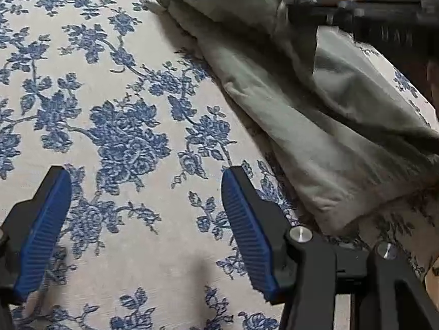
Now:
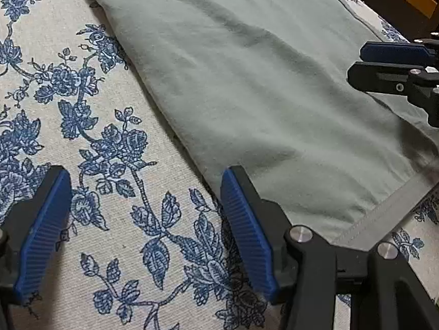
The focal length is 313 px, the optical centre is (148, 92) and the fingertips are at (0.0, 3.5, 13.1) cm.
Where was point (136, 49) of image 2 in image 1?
[222, 68]
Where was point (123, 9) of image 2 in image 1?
[214, 40]
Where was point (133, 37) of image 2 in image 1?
[220, 60]
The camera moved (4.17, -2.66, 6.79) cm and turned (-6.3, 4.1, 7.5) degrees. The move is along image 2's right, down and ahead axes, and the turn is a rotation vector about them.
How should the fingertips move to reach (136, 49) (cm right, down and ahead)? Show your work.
In image 1: (222, 68)
Lens distortion: small
Corrected for the turn = (222, 68) rotated by (6.3, -4.1, -7.5) degrees = (194, 26)
Shift in x = 194 - 136 = 58 px
Pixels from centre = 194 - 148 = 46 px
Depth = (focal length * move right - pixels from centre * move ahead) / shift = (313 * 4.17 - 46 * 6.79) / 58 = (1305.21 - 312.34) / 58 = 992.87 / 58 = 17.1 cm
Right of the camera = (x - centre x) * depth / focal length = (136 - 148) * 17.1 / 313 = -0.7 cm
Down from the camera = (y - centre y) * depth / focal length = (49 - 92) * 17.1 / 313 = -2.3 cm
Offset = (right, down, depth) - fingertips = (-0.7, -2.3, 17.1) - (0.0, 3.5, 13.1) = (-0.7, -5.8, 4.0) cm
Would closing now pinch that exact spot? no
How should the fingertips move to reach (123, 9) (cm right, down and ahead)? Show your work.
In image 1: (214, 40)
Lens distortion: small
Corrected for the turn = (214, 40) rotated by (6.3, -4.1, -7.5) degrees = (183, -2)
Shift in x = 183 - 123 = 60 px
Pixels from centre = 183 - 148 = 35 px
Depth = (focal length * move right - pixels from centre * move ahead) / shift = (313 * 4.17 - 35 * 6.79) / 60 = (1305.21 - 237.65) / 60 = 1067.56 / 60 = 17.8 cm
Right of the camera = (x - centre x) * depth / focal length = (123 - 148) * 17.8 / 313 = -1.4 cm
Down from the camera = (y - centre y) * depth / focal length = (9 - 92) * 17.8 / 313 = -4.7 cm
Offset = (right, down, depth) - fingertips = (-1.4, -4.7, 17.8) - (0.0, 3.5, 13.1) = (-1.4, -8.2, 4.7) cm
Would closing now pinch that exact spot? no
